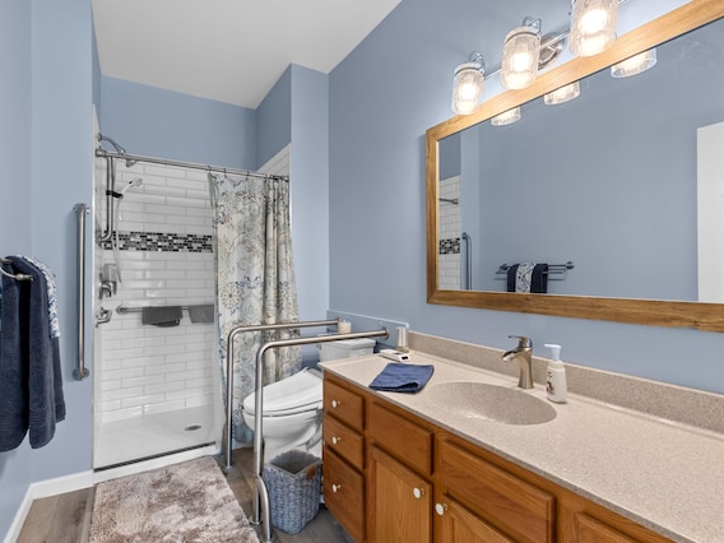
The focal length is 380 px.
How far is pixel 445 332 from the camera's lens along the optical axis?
1782 millimetres

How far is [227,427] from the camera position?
7.50 feet

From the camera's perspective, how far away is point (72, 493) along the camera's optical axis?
6.72ft

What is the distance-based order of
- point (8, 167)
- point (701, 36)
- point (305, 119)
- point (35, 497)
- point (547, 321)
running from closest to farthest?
point (701, 36)
point (547, 321)
point (8, 167)
point (35, 497)
point (305, 119)

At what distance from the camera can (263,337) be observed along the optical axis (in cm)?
256

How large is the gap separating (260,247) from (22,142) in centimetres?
129

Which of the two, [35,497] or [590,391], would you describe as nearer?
[590,391]

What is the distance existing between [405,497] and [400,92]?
1889 millimetres

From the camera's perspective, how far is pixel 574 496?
2.47 ft

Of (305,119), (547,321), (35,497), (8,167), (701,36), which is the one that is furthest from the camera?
(305,119)

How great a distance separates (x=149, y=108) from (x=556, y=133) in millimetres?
3125

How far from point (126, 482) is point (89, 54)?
7.84 feet

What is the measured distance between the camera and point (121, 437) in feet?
8.91

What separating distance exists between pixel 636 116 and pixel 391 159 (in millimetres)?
1201

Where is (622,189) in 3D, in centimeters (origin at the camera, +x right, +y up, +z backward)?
(79, 25, -116)

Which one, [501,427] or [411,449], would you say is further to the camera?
[411,449]

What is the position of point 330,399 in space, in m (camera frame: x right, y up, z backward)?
(-0.13, -0.55, -1.65)

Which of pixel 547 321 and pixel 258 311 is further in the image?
pixel 258 311

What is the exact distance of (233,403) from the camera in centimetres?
255

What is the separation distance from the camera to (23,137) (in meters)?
1.87

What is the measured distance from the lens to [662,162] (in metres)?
1.07

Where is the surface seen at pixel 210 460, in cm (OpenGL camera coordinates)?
(-95, -119, -241)

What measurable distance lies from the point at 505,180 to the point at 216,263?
1829mm
